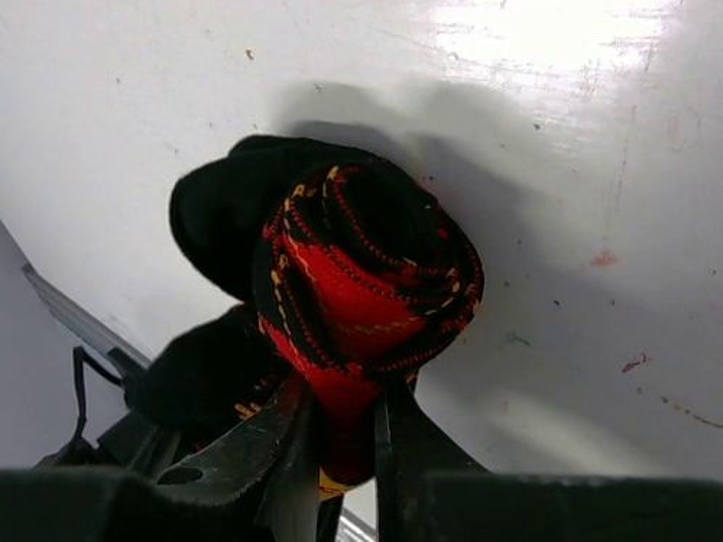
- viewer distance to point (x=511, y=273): 13 centimetres
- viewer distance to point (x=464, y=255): 13 centimetres
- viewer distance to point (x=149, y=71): 19 centimetres
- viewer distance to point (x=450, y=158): 13 centimetres
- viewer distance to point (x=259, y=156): 14 centimetres
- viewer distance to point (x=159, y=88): 20 centimetres
